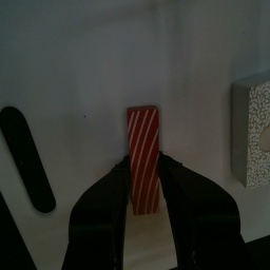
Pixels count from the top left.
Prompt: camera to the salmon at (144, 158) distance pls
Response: Around 12.7 centimetres.

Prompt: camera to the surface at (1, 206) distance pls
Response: Around 13.8 centimetres.

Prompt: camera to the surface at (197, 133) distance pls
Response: Around 14.2 centimetres.

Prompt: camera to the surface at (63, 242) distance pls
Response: Around 16.0 centimetres.

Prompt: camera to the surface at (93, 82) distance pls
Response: Around 12.5 centimetres.

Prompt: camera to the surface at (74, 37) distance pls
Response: Around 11.6 centimetres.

